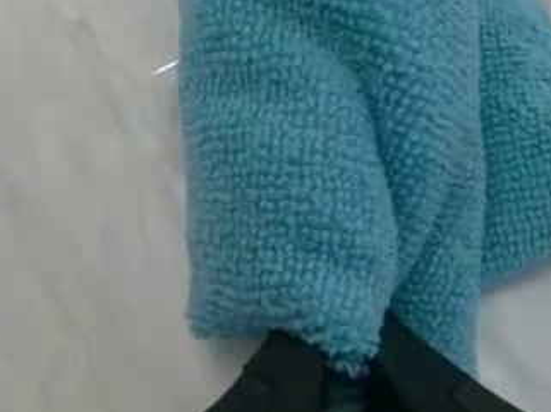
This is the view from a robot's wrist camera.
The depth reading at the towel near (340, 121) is 10 cm.
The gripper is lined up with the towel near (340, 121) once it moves 0 cm to the left and 4 cm up.
